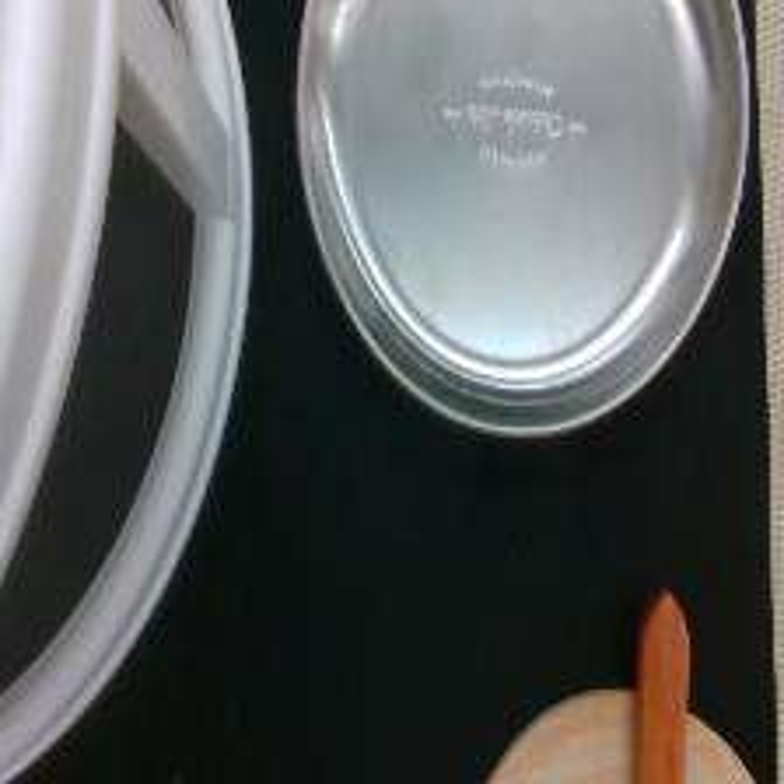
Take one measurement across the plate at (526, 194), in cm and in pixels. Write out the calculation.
Physical span ≈ 16.0 cm
Opposite edges: (313, 218), (733, 218)
Apparent span = 733 − 313 = 420 px
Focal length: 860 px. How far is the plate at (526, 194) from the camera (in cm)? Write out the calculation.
Distance from the camera = focal length × physical span / apparent span = 860 × 16.0 / 420 = 32.8 cm
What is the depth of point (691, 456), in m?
0.329
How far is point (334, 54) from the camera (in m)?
0.331
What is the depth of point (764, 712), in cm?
32.6
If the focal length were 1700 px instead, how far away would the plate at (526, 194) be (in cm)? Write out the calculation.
Distance from the camera = focal length × physical span / apparent span = 1700 × 16.0 / 420 = 64.8 cm
